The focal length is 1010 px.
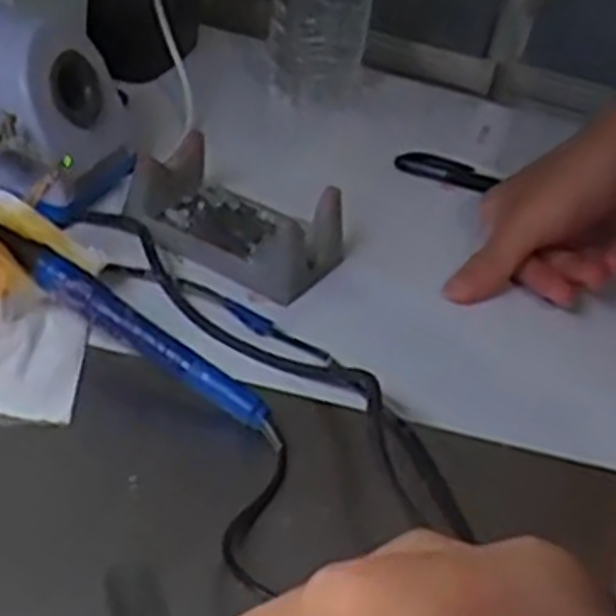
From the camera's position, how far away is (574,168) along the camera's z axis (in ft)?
1.759

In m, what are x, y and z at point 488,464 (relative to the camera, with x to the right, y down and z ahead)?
(0.078, 0.068, 0.457)

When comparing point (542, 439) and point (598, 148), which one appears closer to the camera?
point (542, 439)

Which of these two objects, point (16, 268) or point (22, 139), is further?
point (22, 139)

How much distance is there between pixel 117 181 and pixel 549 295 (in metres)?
0.254

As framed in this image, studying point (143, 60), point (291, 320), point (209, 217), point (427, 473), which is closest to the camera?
point (427, 473)

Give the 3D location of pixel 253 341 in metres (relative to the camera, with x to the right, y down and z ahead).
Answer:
(-0.026, 0.016, 0.480)

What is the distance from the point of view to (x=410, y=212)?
622 millimetres

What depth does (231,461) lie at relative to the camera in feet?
1.373

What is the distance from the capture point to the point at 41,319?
467 mm

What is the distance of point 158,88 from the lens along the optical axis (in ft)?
2.388

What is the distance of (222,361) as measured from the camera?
0.478m

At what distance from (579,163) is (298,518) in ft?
0.826

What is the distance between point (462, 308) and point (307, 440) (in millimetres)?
140

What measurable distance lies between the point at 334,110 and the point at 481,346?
29.8 cm

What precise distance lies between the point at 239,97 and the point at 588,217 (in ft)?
1.016

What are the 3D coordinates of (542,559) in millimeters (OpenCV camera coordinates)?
(38, 41, 172)

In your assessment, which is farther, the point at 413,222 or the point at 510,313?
the point at 413,222

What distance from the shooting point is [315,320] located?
49.6 centimetres

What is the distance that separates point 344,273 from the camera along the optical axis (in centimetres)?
54.2

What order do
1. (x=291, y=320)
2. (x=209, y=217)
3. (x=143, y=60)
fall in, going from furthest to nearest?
(x=143, y=60) > (x=209, y=217) > (x=291, y=320)

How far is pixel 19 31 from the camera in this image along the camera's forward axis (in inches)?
21.28

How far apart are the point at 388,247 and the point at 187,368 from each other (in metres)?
0.182
